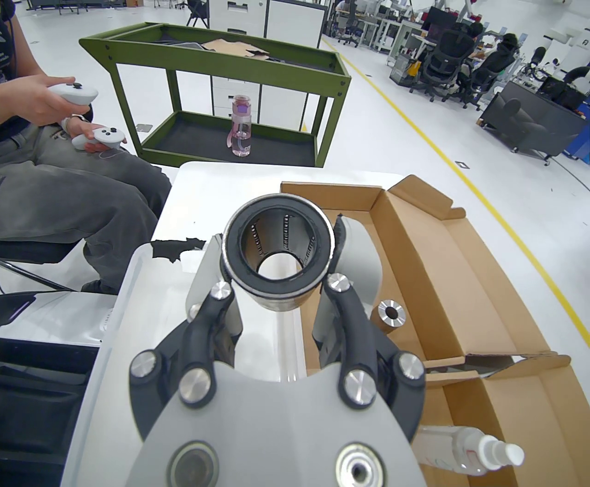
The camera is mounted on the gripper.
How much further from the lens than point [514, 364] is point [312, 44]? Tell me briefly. From the viewpoint, point [312, 44] is farther than point [514, 364] by approximately 3.9 feet.
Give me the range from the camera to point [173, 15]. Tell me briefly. Point [173, 15] is at a depth of 14.2 feet.
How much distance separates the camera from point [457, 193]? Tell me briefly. Point [457, 193] sits 5.5 feet from the camera.
